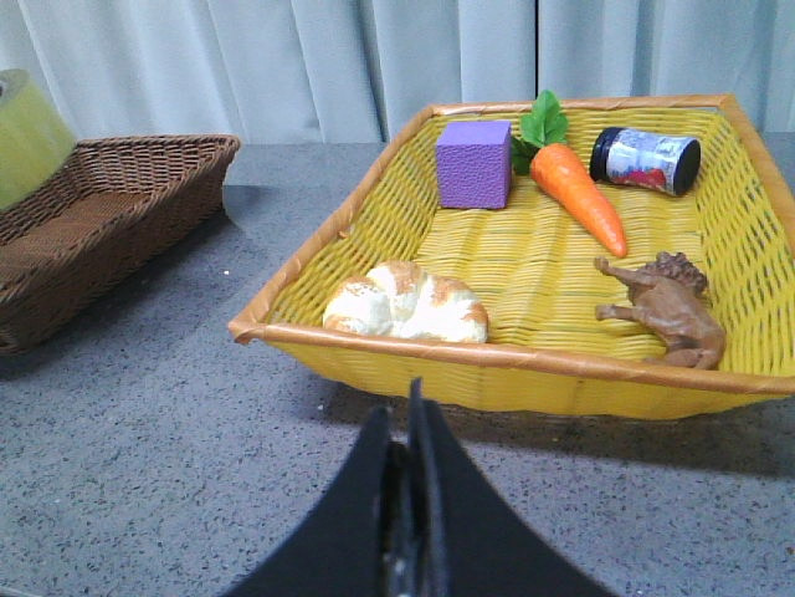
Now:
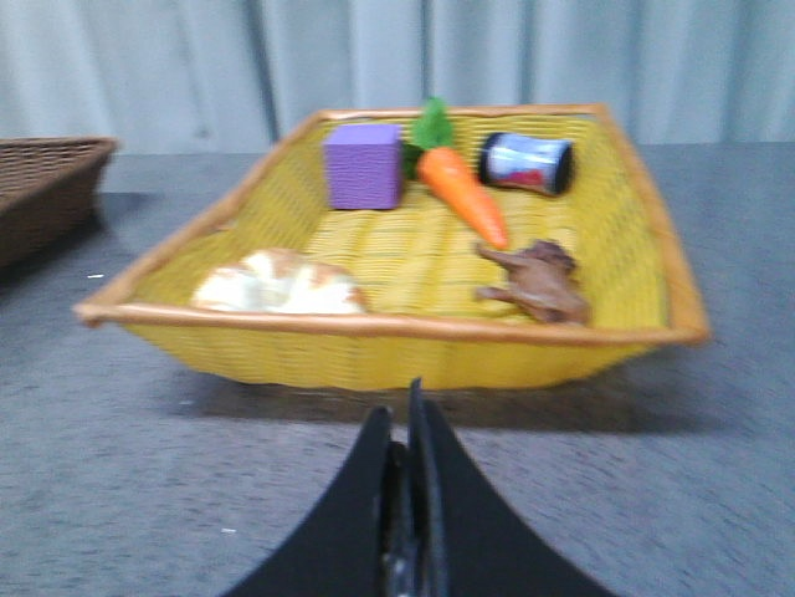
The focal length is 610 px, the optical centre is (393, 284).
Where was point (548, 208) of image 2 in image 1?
[670, 209]
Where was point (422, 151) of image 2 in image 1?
[533, 147]
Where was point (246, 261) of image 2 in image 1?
[371, 275]
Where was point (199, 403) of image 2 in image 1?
[332, 409]
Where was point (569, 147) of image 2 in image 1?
[693, 145]
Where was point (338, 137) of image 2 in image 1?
[448, 136]
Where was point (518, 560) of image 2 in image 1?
on the gripper
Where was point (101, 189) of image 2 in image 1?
[223, 183]
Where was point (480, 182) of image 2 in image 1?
[595, 179]
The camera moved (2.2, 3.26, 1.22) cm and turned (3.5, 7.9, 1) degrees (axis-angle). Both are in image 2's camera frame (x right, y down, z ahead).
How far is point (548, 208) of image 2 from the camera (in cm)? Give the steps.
In image 1: (670, 209)
Lens distortion: small
Without the rotation = (670, 209) rotated by (-3.5, -7.9, -1) degrees = (572, 246)
Parallax in y = 246 − 208 = 38 px
Pixels from centre = 246 − 284 = -38 px
Depth = (focal length × move down − pixels from centre × move ahead) ÷ parallax = (610 × 3.26 − (-38) × 1.22) ÷ 38 = (1988.6 − (-46.36)) ÷ 38 = 2034.96 ÷ 38 = 53.6 cm
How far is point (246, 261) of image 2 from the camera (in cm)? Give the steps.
In image 1: (371, 275)
Lens distortion: small
Without the rotation = (371, 275) rotated by (-3.5, -7.9, -1) degrees = (286, 314)
Parallax in y = 314 − 261 = 53 px
Pixels from centre = 314 − 284 = 30 px
Depth = (focal length × move down − pixels from centre × move ahead) ÷ parallax = (610 × 3.26 − 30 × 1.22) ÷ 53 = (1988.6 − 36.6) ÷ 53 = 1952 ÷ 53 = 36.8 cm
